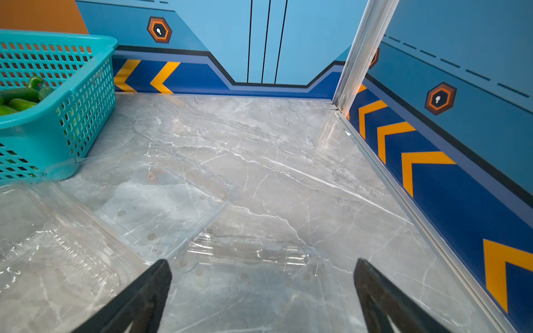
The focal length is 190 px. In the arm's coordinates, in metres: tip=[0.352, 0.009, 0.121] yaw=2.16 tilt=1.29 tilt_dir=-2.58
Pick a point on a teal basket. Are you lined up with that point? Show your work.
Teal basket: pixel (48, 134)
Going straight down, the gripper lands at: (250, 318)
Error right in the picture: about -0.226 m
Error up in the picture: about 0.127 m
Picture right, in the arm's axes = (cos(yaw), sin(yaw)) = (cos(2.16), sin(2.16)) = (-0.556, 0.831)
Picture up, in the arm's axes = (-sin(yaw), cos(yaw)) = (-0.831, -0.556)
Move = error right * picture right + error up * picture up = -0.226 * (-0.556, 0.831) + 0.127 * (-0.831, -0.556) = (0.020, -0.258) m
Goal = tip + move = (0.352, 0.009) + (0.020, -0.258) = (0.372, -0.249) m
Distance to move = sqrt(0.020^2 + (-0.258)^2) = 0.259 m
Lined up (within 0.02 m)? 0.259 >= 0.02, so no
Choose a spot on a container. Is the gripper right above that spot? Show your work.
Container: pixel (67, 265)
Going straight down, the gripper lands at: (250, 318)
Error right in the picture: about -0.180 m
Error up in the picture: about 0.033 m
Picture right, in the arm's axes = (cos(yaw), sin(yaw)) = (cos(2.16), sin(2.16)) = (-0.556, 0.831)
Picture up, in the arm's axes = (-sin(yaw), cos(yaw)) = (-0.831, -0.556)
Move = error right * picture right + error up * picture up = -0.180 * (-0.556, 0.831) + 0.033 * (-0.831, -0.556) = (0.073, -0.168) m
Goal = tip + move = (0.352, 0.009) + (0.073, -0.168) = (0.425, -0.159) m
Distance to move = sqrt(0.073^2 + (-0.168)^2) = 0.183 m
Lined up (within 0.02 m)? 0.183 >= 0.02, so no
